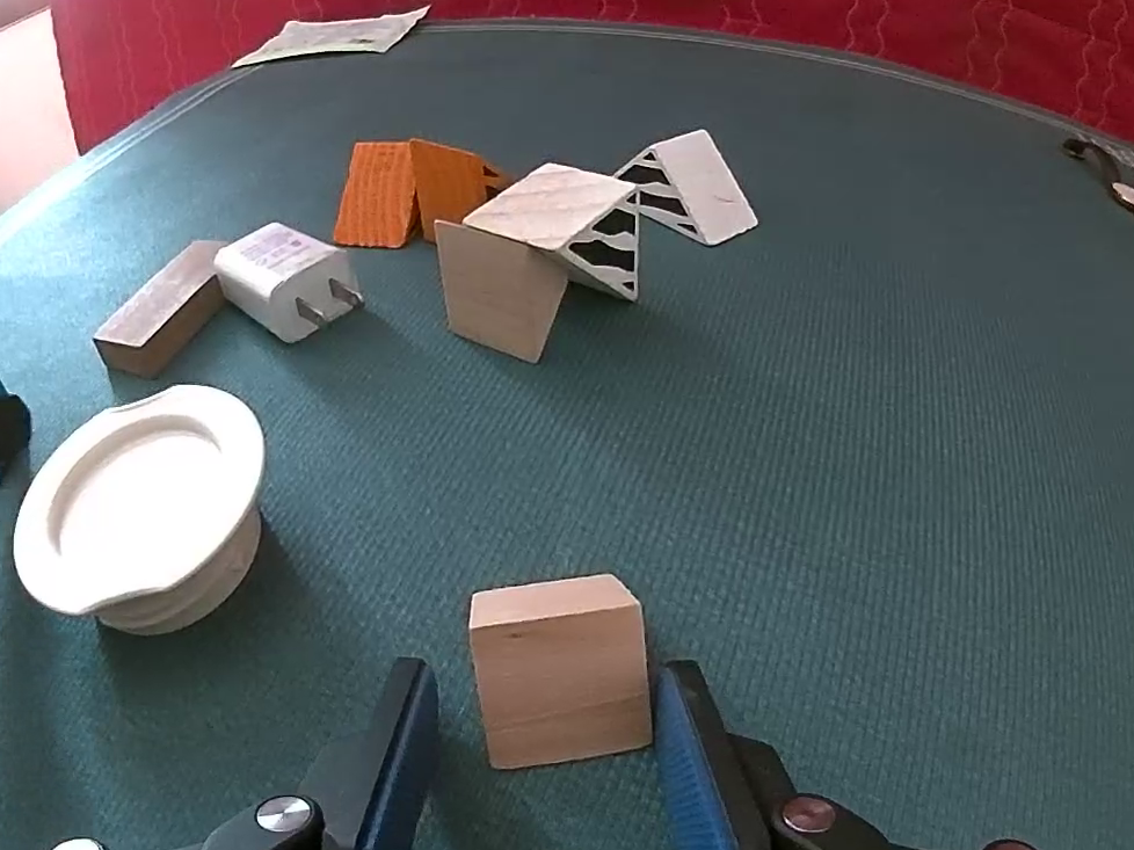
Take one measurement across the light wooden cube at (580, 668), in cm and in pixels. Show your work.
Physical size: about 3.0 cm
Edge pixels: (475, 683), (648, 659)
Apparent size = sqrt((648 - 475)^2 + (683 - 659)^2) = 175 px
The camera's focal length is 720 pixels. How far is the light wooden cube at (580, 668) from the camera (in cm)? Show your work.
Depth = focal length * physical size / apparent size = 720 * 3.0 / 175 = 12.3 cm
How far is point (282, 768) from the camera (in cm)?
11.9
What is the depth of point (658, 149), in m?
0.222
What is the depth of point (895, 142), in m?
0.305
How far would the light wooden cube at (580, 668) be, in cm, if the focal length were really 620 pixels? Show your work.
Depth = focal length * physical size / apparent size = 620 * 3.0 / 175 = 10.6 cm
